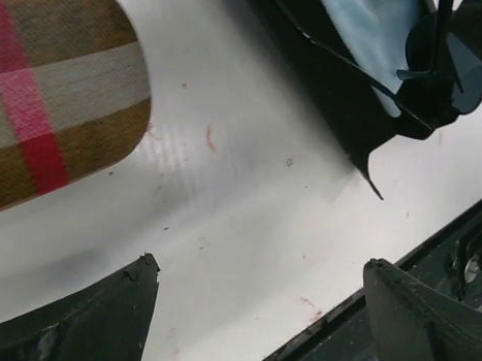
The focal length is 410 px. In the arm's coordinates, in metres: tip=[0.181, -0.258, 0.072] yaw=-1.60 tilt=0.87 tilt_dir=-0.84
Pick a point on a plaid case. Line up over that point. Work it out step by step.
Plaid case: pixel (47, 91)
Where the gripper would land: (185, 227)
Gap right in the image ~ -0.057 m
Gap up in the image ~ 0.064 m
Image right, in the arm's axes = (cos(yaw), sin(yaw)) = (cos(-1.60), sin(-1.60)) = (-0.029, -1.000)
Image up, in the arm's axes = (-sin(yaw), cos(yaw)) = (1.000, -0.029)
Move = gap right * image right + gap up * image up = -0.057 * (-0.029, -1.000) + 0.064 * (1.000, -0.029) = (0.066, 0.055) m
Target = tip + move = (0.181, -0.258) + (0.066, 0.055) = (0.247, -0.203) m
Distance to move = sqrt(0.066**2 + 0.055**2) = 0.086 m
Lined up before moving (within 0.02 m)? 0.086 >= 0.02, so no
